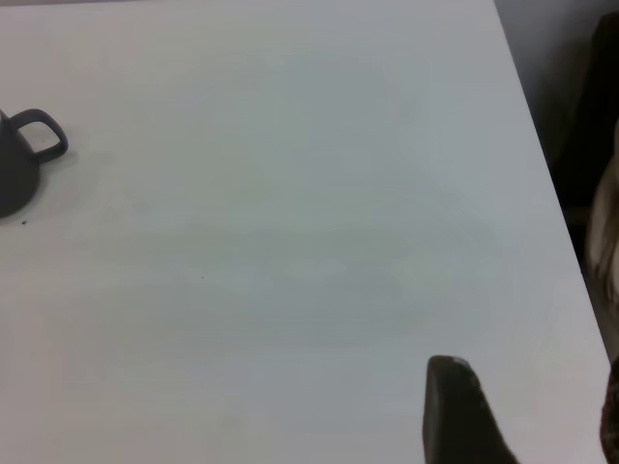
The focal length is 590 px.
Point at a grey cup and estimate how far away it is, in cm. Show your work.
Location: (18, 170)
Endpoints: (34, 109), (34, 195)
Apparent span = 195 - 109 = 86 px
Real span ≈ 8.2 cm
Distance from the camera = focal length * real span / apparent span = 590 * 8.2 / 86 = 56.3 cm
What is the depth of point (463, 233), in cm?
54.4
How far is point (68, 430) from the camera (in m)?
0.459
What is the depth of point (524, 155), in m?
0.589
